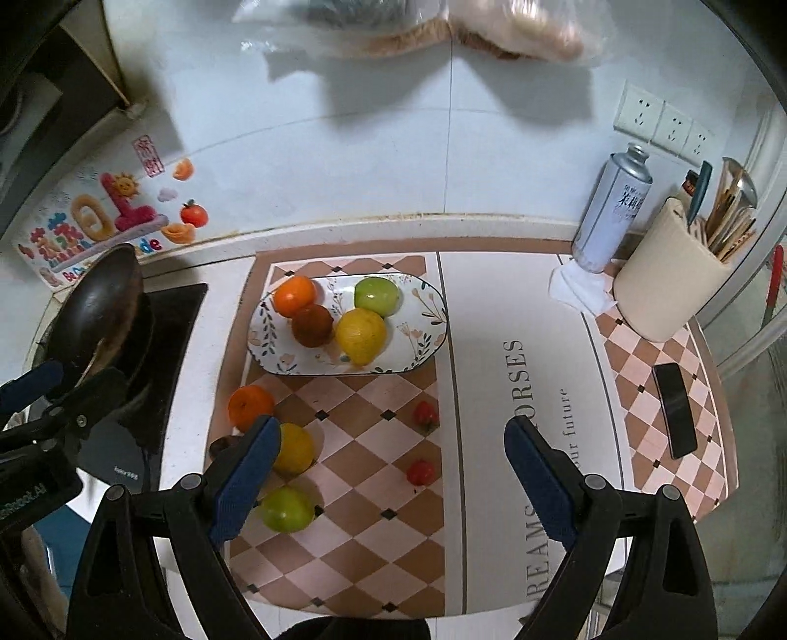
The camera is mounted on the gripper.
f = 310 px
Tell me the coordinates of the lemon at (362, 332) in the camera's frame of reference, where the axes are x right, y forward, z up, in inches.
(-1.3, 13.8, 0.1)
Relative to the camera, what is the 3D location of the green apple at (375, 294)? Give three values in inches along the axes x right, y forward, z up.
(-0.8, 15.3, 2.0)
